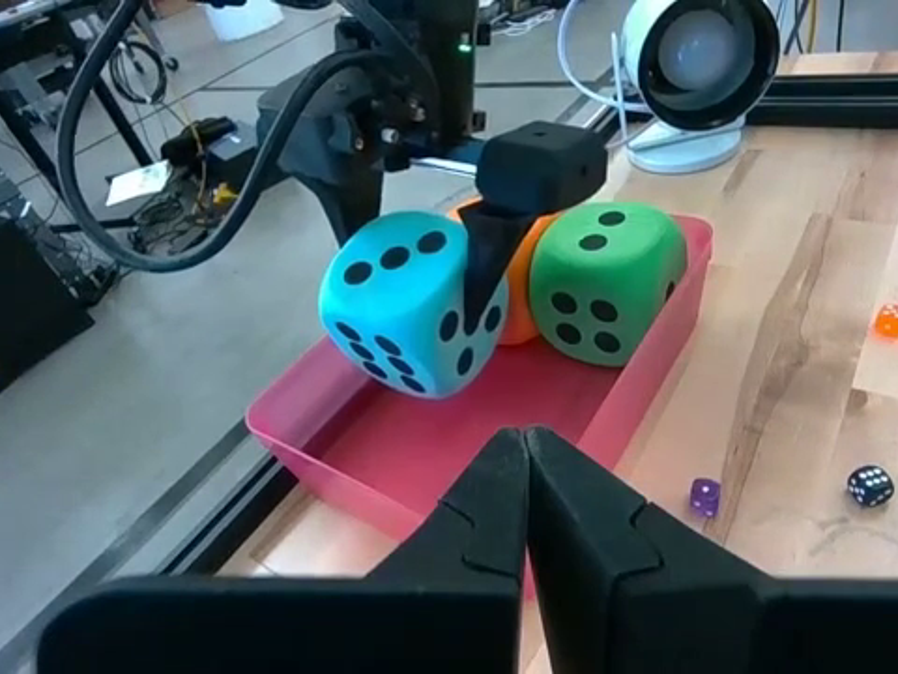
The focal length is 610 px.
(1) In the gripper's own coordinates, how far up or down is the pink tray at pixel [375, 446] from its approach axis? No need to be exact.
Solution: down 6 inches
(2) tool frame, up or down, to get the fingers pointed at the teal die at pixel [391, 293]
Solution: down
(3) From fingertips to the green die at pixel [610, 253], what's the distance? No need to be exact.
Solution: 10 inches
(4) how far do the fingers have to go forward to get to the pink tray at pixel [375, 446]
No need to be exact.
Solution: 10 inches
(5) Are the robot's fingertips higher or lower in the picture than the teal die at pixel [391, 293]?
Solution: lower
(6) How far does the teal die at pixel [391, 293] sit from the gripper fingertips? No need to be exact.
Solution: 8 inches
